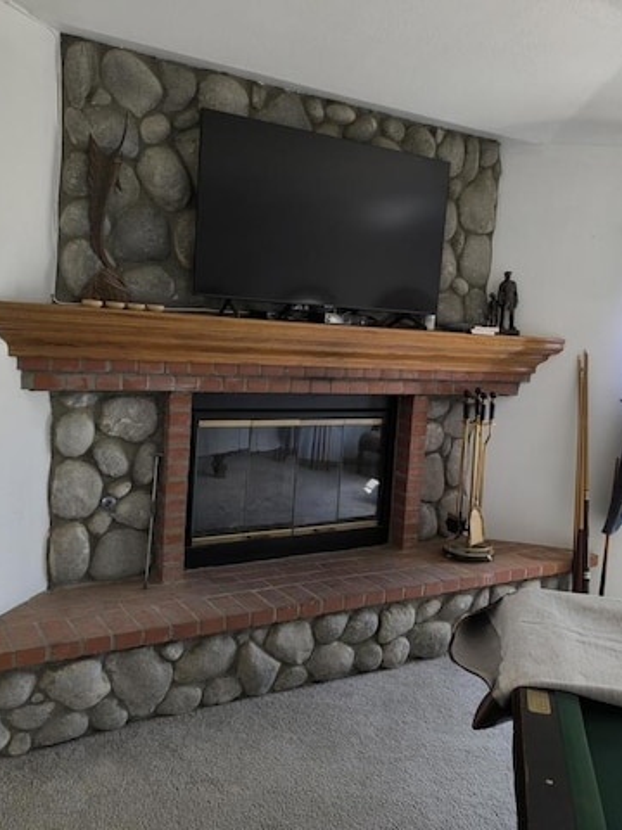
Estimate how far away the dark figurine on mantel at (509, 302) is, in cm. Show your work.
Endpoints: (507, 270), (507, 334)
Physical size ≈ 32.8 cm
Apparent size = 334 - 270 = 64 px
Focal length ≈ 720 px
Depth = focal length · physical size / apparent size = 720 · 32.8 / 64 = 369.0 cm
